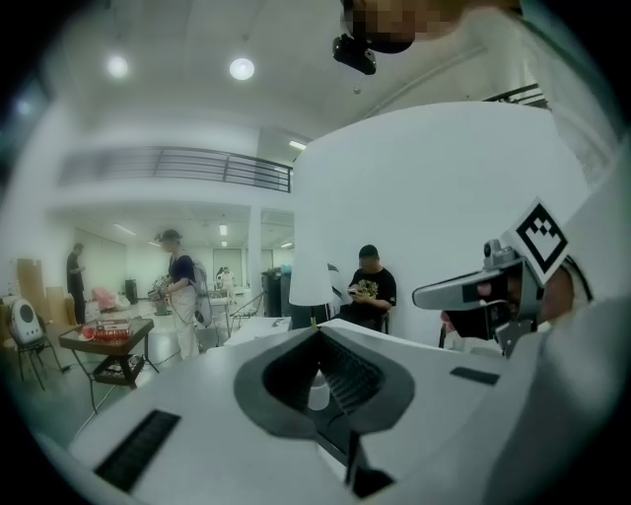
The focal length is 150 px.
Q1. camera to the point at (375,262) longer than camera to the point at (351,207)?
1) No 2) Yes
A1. 1)

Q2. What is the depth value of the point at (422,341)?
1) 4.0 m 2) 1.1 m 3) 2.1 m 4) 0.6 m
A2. 2)

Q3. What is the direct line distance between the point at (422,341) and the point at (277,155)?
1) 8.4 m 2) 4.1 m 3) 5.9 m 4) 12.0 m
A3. 3)

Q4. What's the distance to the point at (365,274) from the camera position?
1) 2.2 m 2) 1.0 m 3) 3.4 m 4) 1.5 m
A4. 4)

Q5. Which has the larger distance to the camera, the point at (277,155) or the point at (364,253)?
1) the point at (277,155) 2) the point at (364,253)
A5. 1)

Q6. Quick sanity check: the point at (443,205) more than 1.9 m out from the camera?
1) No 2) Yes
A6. 1)

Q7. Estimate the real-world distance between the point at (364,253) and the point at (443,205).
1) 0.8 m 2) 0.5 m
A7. 1)

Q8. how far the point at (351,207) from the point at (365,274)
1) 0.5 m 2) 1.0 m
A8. 2)

